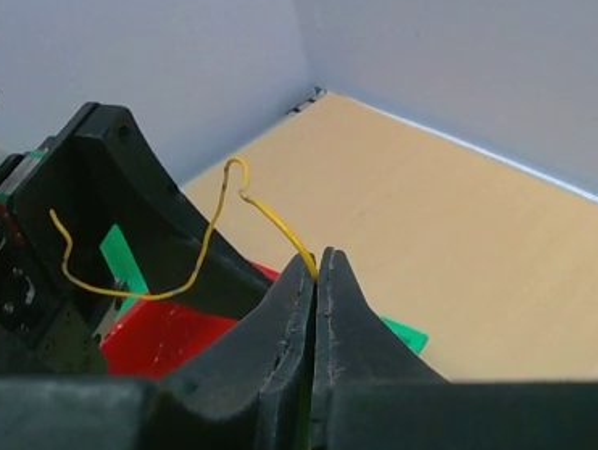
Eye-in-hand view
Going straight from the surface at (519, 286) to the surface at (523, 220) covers 8.9 cm.
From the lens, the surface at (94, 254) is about 25.8 cm away.
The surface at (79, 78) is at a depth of 71.0 cm.
